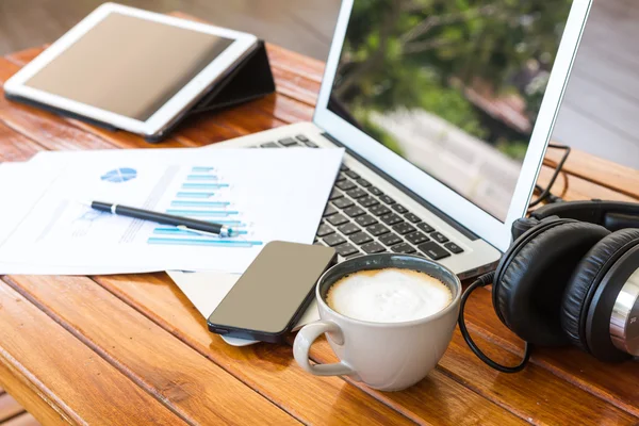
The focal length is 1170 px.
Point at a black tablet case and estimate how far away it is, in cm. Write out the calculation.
Location: (215, 98)
Edge pixels: (6, 98), (273, 79)
Apparent span = √((273 − 6)² + (98 − 79)²) = 268 px
Real span ≈ 28.7 cm
Depth = focal length × real span ÷ apparent span = 1170 × 28.7 ÷ 268 = 125.3 cm
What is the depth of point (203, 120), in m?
1.234
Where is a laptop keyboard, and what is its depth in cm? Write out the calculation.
Location: (370, 217)
Edge pixels: (255, 147), (442, 258)
Apparent span = √((442 − 255)² + (258 − 147)²) = 217 px
Real span ≈ 18.5 cm
Depth = focal length × real span ÷ apparent span = 1170 × 18.5 ÷ 217 = 99.7 cm
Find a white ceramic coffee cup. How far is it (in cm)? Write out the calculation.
Location: (380, 339)
Edge pixels: (295, 354), (457, 311)
Apparent span = √((457 − 295)² + (354 − 311)²) = 168 px
Real span ≈ 11.2 cm
Depth = focal length × real span ÷ apparent span = 1170 × 11.2 ÷ 168 = 78.0 cm
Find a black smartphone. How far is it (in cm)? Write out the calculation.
Location: (272, 292)
Edge pixels: (224, 334), (323, 246)
Apparent span = √((323 − 224)² + (334 − 246)²) = 132 px
Real span ≈ 10.1 cm
Depth = focal length × real span ÷ apparent span = 1170 × 10.1 ÷ 132 = 89.5 cm
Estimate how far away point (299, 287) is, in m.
0.894
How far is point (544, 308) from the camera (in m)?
0.826
